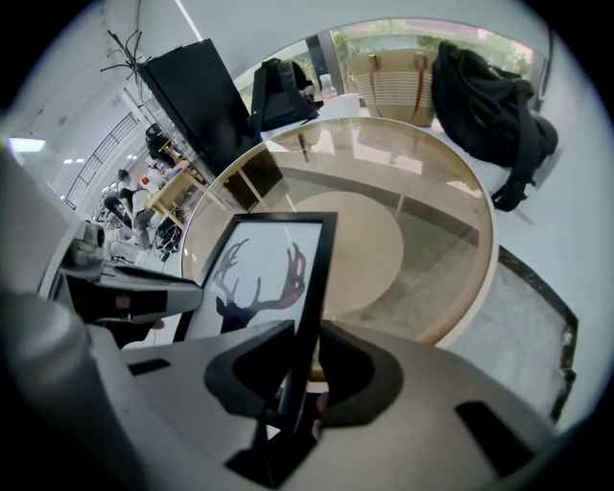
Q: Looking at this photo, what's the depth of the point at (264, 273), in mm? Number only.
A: 133
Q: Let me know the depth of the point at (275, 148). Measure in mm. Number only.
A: 420
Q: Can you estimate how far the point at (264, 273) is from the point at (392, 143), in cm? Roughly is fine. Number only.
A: 44
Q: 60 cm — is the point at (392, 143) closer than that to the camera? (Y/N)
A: Y
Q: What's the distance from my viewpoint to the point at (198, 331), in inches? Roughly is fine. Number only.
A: 5
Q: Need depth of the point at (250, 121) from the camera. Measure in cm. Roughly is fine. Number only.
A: 60
